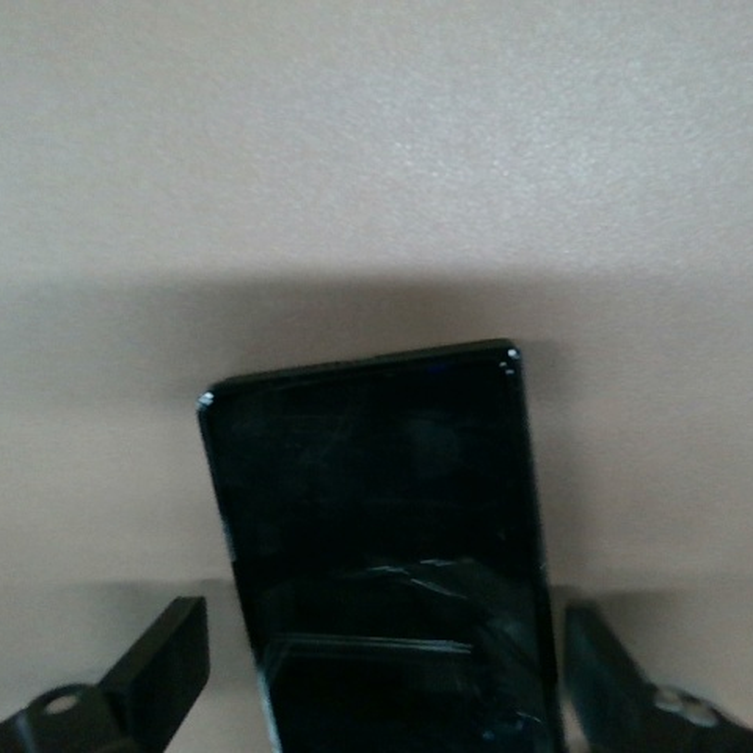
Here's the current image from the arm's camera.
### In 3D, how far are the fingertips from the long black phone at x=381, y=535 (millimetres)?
43 millimetres

